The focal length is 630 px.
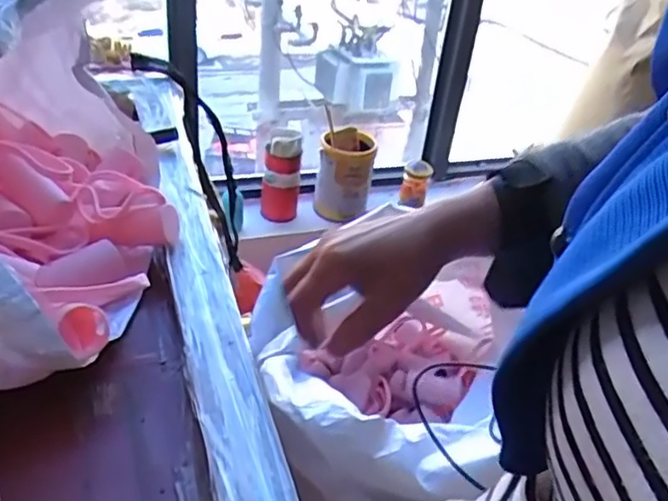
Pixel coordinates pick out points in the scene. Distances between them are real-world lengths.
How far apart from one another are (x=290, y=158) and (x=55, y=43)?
0.881 m

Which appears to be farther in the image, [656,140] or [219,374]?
[219,374]

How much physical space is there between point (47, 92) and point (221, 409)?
33.3 cm

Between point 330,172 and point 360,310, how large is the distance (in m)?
0.986

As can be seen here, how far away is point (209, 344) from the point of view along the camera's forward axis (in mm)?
410

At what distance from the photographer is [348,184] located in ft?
4.546

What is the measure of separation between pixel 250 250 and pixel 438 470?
2.832ft

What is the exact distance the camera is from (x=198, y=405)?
36.6cm

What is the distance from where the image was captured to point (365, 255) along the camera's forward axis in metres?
0.389

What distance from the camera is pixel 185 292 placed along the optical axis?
0.445m

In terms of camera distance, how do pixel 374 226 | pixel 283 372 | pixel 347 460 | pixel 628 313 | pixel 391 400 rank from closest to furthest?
1. pixel 628 313
2. pixel 374 226
3. pixel 347 460
4. pixel 283 372
5. pixel 391 400

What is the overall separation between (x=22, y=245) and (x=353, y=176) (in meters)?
1.005

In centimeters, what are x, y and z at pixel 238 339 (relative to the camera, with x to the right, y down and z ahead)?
(-6.3, 5.8, 41.5)

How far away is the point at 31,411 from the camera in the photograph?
368 millimetres

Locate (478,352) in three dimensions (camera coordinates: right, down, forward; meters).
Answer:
(0.179, 0.126, 0.787)

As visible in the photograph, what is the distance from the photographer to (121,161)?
1.693ft

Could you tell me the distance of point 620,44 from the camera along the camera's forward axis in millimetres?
1373

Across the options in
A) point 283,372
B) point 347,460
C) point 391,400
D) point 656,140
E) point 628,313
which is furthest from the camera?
point 391,400

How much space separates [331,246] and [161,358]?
13.6 centimetres

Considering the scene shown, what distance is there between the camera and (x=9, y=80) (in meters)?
0.535

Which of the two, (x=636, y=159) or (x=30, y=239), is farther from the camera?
(x=30, y=239)

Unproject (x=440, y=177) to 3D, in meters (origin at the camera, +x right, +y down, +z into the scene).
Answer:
(0.270, -0.185, 1.609)

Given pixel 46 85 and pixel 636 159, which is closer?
pixel 636 159
